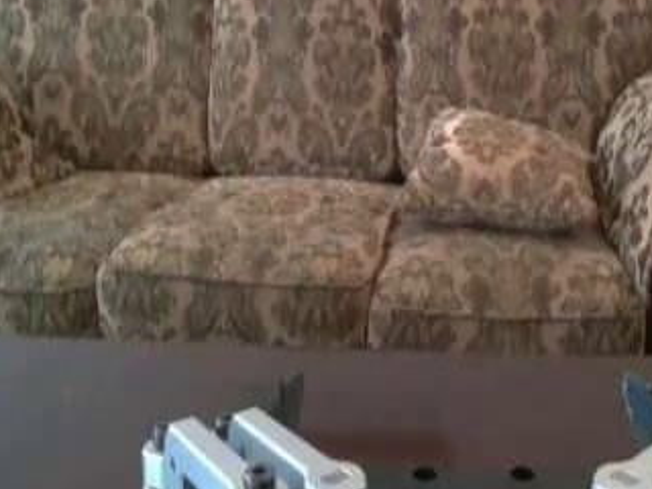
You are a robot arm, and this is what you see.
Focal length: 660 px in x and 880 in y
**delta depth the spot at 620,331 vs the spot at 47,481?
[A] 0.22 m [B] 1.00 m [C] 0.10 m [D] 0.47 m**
[D]

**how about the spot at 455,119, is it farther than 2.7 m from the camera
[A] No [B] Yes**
[A]

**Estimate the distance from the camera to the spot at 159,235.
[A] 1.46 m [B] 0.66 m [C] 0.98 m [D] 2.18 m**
[A]

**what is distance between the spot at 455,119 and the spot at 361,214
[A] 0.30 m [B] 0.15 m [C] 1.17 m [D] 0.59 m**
[A]

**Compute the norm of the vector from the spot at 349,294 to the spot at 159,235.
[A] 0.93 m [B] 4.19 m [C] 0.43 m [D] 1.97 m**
[C]

